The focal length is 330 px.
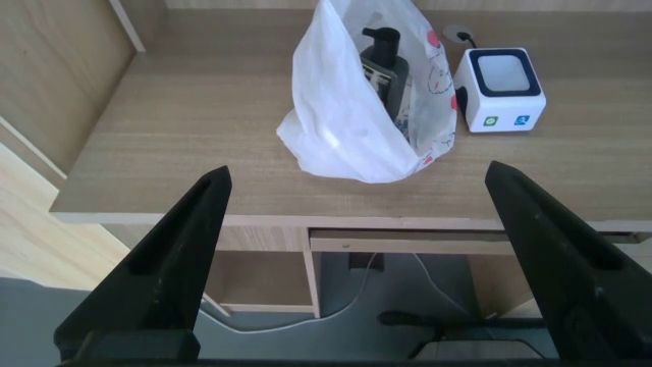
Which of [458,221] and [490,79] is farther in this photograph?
[490,79]

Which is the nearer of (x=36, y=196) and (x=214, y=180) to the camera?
(x=214, y=180)

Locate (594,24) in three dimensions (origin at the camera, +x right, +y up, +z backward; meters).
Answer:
(0.522, 0.325, -0.658)

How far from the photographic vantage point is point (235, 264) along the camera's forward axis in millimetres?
997

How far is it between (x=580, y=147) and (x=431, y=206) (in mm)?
252

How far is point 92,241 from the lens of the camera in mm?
659

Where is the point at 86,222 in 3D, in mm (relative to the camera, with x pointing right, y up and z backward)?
(-309, -40, -433)

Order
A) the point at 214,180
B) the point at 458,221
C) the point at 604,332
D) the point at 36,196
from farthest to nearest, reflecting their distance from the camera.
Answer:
the point at 36,196 → the point at 458,221 → the point at 214,180 → the point at 604,332

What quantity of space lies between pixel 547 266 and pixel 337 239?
41.9cm

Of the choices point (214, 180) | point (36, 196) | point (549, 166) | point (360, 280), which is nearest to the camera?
point (214, 180)

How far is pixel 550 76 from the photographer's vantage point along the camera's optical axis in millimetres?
567

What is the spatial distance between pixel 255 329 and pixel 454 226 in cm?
79.2

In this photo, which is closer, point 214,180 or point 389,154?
point 214,180

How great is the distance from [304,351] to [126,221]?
0.729 metres

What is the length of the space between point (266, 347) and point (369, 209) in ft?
2.476

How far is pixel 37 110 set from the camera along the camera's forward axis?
438 millimetres

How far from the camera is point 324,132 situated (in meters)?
0.403

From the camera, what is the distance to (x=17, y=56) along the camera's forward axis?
0.408m

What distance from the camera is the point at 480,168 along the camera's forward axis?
0.459 m

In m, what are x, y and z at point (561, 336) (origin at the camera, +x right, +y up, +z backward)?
(0.062, -0.038, -0.090)

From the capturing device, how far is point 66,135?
48.5cm

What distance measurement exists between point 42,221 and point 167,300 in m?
0.694

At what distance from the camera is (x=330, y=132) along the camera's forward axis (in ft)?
1.314
